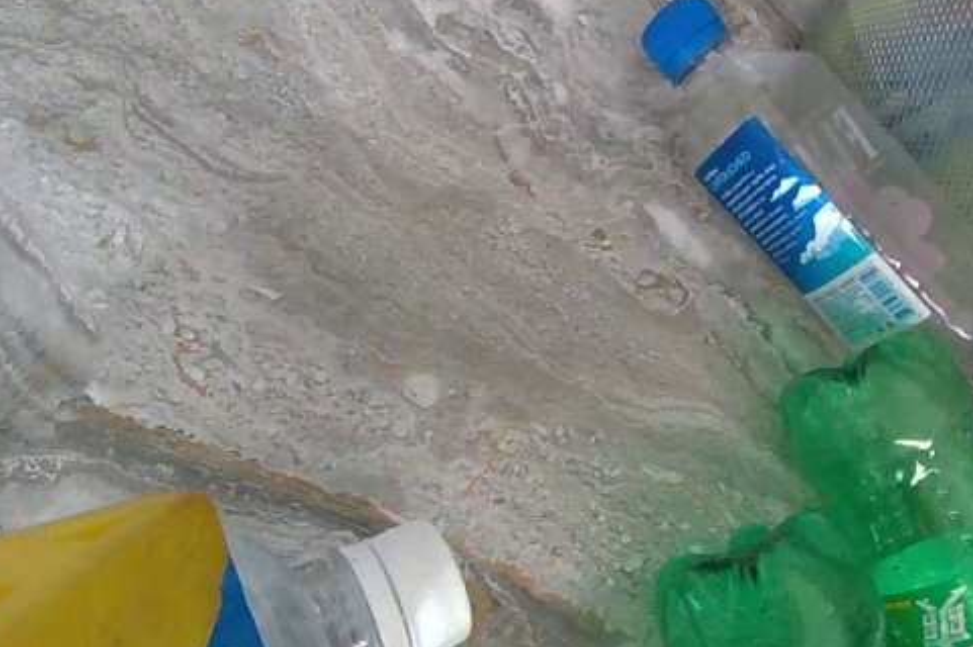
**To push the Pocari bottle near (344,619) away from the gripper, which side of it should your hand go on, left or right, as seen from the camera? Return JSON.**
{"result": "right"}

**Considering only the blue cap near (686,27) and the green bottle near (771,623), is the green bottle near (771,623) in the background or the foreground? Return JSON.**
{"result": "the foreground"}

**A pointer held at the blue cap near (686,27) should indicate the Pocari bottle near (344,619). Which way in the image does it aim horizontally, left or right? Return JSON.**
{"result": "left"}

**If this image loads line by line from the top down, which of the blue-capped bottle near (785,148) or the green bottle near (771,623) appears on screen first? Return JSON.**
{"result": "the blue-capped bottle"}

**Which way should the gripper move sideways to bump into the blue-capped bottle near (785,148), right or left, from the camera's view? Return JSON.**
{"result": "right"}

